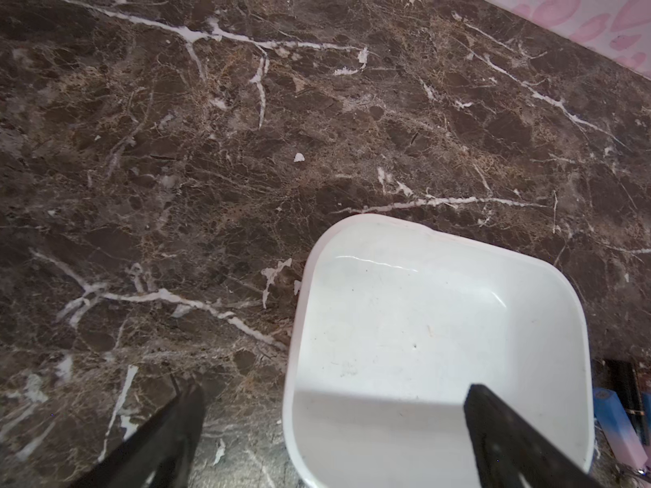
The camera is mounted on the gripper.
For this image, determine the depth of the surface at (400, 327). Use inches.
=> Estimated at 9.7 in.
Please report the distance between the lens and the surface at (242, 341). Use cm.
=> The camera is 21.7 cm from the surface at (242, 341).
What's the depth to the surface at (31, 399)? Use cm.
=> The camera is 18.1 cm from the surface at (31, 399).
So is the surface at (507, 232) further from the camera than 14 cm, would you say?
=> yes
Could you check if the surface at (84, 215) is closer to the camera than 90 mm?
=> no
